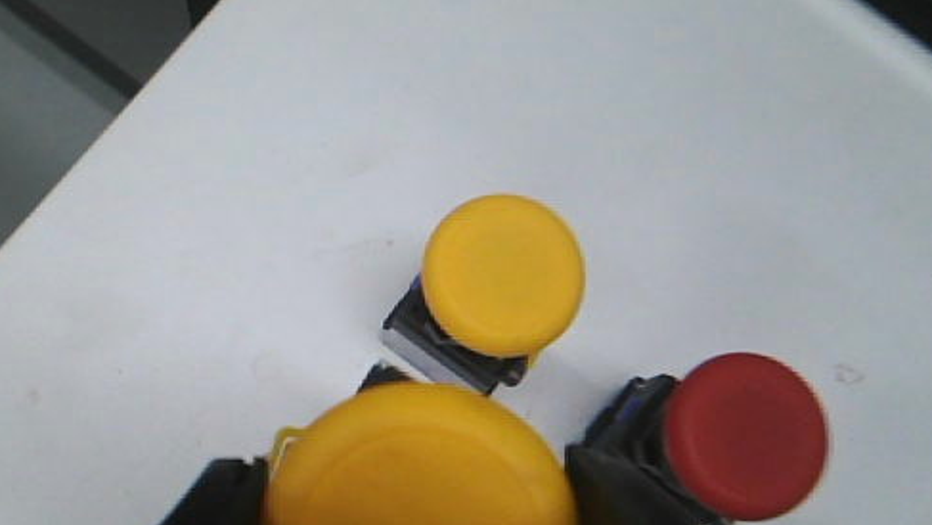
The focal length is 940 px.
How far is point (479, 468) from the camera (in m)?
0.110
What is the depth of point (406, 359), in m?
0.282
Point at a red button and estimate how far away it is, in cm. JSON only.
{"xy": [743, 416], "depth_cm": 21.5}
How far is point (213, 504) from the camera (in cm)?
10.5
